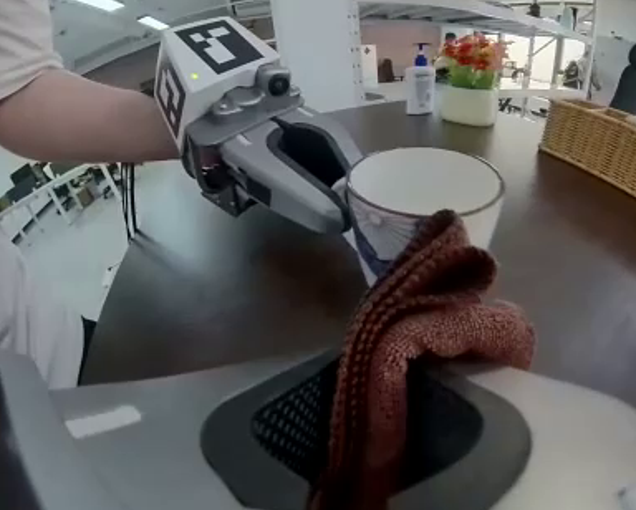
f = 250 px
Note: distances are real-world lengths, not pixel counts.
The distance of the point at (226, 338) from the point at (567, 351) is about 23 cm.
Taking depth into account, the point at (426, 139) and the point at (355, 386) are 44 cm apart.
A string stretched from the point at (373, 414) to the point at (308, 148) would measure 18 cm.
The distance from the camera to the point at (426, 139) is 39 cm.
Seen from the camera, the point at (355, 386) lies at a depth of 8 cm.
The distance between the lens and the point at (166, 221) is 33 cm.
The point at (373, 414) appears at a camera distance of 8 cm.
